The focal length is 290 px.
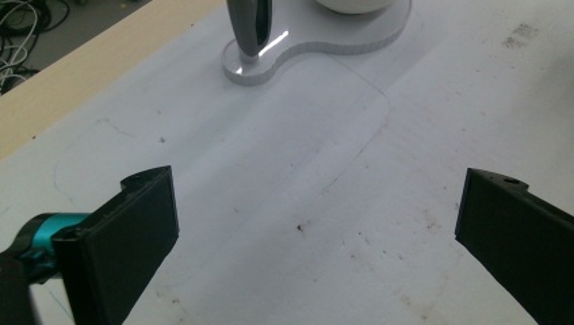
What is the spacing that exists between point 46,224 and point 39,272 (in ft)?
0.04

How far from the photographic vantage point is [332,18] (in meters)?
0.33

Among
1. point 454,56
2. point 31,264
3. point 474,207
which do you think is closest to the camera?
point 31,264

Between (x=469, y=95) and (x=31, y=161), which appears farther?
(x=469, y=95)

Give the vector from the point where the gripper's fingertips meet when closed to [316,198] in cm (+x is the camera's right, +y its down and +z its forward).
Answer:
(1.6, 2.5, 15.0)

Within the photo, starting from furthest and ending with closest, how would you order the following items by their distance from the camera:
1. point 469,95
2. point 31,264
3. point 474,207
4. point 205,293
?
point 469,95 → point 205,293 → point 474,207 → point 31,264

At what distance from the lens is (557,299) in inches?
2.56

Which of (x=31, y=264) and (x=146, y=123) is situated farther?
(x=146, y=123)

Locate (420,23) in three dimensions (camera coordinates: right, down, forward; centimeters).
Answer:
(15.9, -16.6, 34.9)

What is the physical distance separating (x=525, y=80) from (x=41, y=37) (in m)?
1.50

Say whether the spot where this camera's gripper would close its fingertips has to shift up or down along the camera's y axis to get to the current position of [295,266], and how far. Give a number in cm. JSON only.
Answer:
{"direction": "down", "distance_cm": 7.8}

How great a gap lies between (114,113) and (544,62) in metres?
0.47

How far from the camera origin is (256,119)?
29.3 cm

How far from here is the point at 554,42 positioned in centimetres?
34.3

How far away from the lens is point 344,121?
0.968ft

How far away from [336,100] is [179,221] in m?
0.19

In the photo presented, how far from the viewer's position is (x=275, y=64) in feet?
1.01

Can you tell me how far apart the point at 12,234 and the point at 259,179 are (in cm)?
21.1

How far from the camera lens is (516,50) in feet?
1.11

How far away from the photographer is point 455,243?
252 mm

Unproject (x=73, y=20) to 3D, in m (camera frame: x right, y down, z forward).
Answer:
(-0.847, -0.562, 1.156)

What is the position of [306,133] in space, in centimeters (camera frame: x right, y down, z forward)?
(1.9, -2.9, 28.9)

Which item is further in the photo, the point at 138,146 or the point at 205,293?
the point at 138,146

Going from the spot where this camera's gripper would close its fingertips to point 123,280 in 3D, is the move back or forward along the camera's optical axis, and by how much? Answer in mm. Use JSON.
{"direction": "back", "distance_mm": 47}

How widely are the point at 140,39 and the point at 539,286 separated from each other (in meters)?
0.40

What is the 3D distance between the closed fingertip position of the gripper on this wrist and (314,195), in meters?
0.15

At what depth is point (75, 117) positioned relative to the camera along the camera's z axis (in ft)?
0.94
